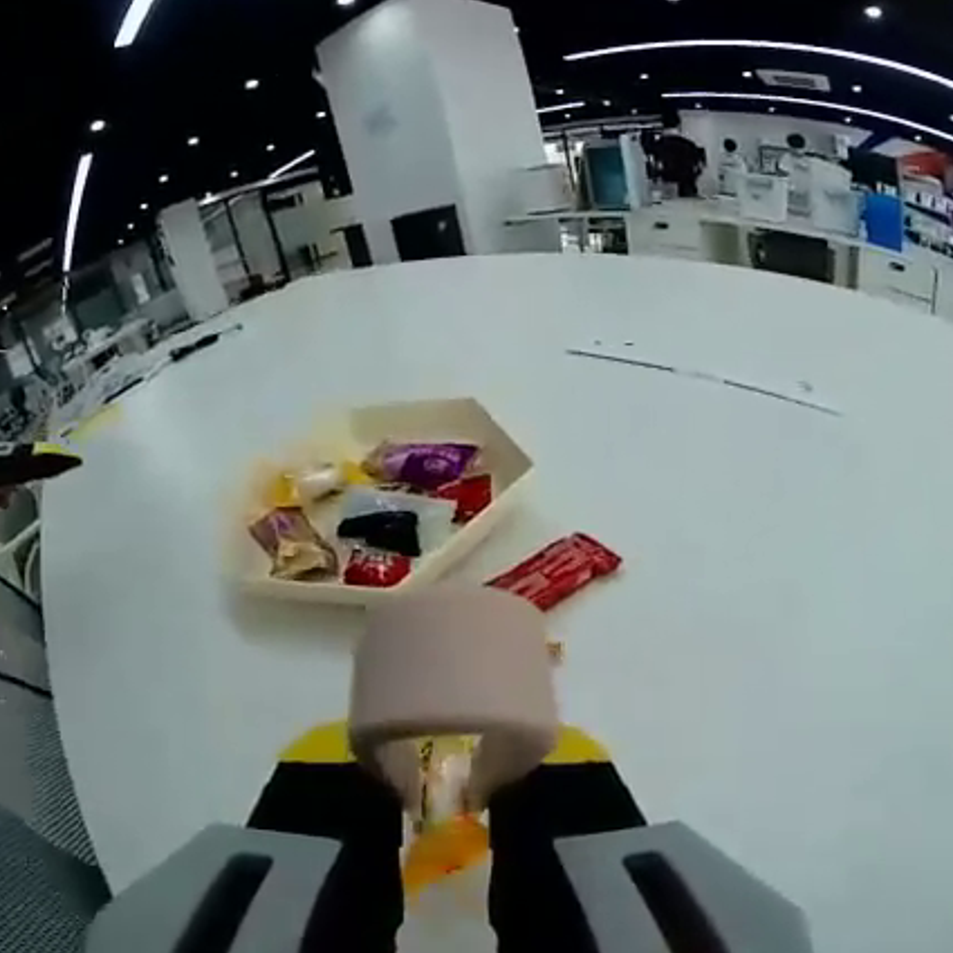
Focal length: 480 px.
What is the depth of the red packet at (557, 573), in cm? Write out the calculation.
Physical size ~ 3.0 cm
Edges: (543, 549), (571, 598)
Size in the image = sqrt((571 - 543)**2 + (598 - 549)**2) = 56 px
Distance from the camera = focal length * physical size / size in the image = 480 * 3.0 / 56 = 25.7 cm
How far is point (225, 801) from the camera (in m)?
0.176
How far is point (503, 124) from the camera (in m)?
2.413
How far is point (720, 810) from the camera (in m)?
0.133
